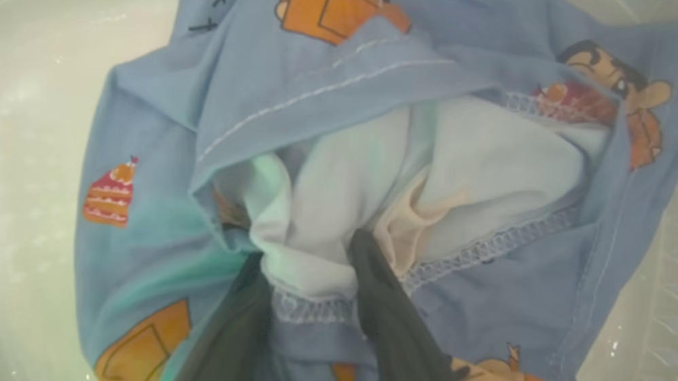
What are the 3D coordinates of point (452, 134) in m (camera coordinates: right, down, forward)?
(0.027, -0.013, 0.081)

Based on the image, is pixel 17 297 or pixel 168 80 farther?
pixel 17 297

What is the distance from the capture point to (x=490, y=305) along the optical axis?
0.098 metres

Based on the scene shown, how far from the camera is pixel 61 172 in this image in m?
0.102

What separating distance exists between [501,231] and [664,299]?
0.076 metres

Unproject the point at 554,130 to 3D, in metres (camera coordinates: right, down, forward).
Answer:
(0.059, -0.016, 0.092)

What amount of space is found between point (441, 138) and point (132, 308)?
8.9 centimetres

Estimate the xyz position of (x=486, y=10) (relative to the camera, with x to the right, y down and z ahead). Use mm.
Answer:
(40, -49, 91)

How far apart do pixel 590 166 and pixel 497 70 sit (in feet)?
0.123

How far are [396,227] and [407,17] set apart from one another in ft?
0.182

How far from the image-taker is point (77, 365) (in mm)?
111

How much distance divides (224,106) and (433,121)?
50 mm

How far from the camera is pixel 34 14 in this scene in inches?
3.46

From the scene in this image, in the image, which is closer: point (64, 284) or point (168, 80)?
point (168, 80)

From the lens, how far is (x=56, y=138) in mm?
100

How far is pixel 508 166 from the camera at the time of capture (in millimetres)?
88

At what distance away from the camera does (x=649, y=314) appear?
120 millimetres

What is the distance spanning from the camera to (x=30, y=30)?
0.090m

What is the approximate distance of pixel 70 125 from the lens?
10.0cm

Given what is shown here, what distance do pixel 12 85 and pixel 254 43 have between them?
83 mm

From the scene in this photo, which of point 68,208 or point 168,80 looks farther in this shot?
point 68,208
